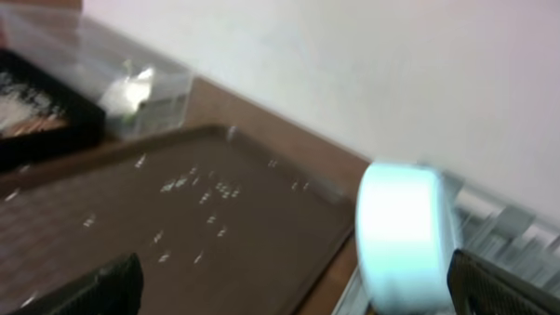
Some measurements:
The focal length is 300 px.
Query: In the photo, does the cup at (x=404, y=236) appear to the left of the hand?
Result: nope
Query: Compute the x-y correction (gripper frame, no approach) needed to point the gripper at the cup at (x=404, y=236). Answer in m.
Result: right: 0.069 m, then down: 0.050 m
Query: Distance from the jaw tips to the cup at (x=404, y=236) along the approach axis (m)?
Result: approximately 0.085 m
